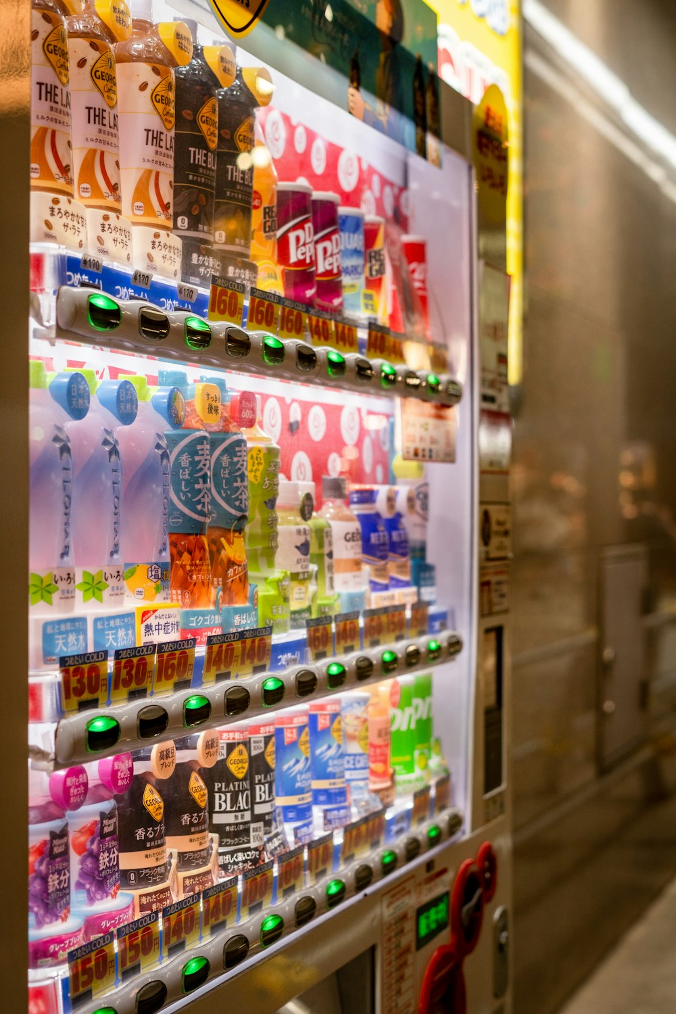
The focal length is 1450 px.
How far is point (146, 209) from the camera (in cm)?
126.1
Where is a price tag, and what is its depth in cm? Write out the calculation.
Pixel: (91, 969)
Edges: (74, 1006), (107, 933)
Size in the image = sqrt((107 - 74)**2 + (1006 - 933)**2) = 80 px
True size ~ 6.2 cm
Depth = focal length * true size / size in the image = 1450 * 6.2 / 80 = 112.4 cm
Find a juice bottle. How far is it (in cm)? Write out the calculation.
Pixel: (147, 492)
Edges: (143, 601), (145, 378)
Size in the image = sqrt((145 - 143)**2 + (601 - 378)**2) = 223 px
True size ~ 19.4 cm
Depth = focal length * true size / size in the image = 1450 * 19.4 / 223 = 126.1 cm
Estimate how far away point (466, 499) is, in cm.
166.8
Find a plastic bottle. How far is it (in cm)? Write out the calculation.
Pixel: (53, 488)
Edges: (38, 662), (57, 374)
Size in the image = sqrt((57 - 38)**2 + (662 - 374)**2) = 289 px
True size ~ 22.8 cm
Depth = focal length * true size / size in the image = 1450 * 22.8 / 289 = 114.4 cm
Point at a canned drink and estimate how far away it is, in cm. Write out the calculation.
Pixel: (296, 241)
Edges: (292, 184), (300, 302)
Size in the image = sqrt((300 - 292)**2 + (302 - 184)**2) = 118 px
True size ~ 12.0 cm
Depth = focal length * true size / size in the image = 1450 * 12.0 / 118 = 147.5 cm
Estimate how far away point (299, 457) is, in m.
1.602
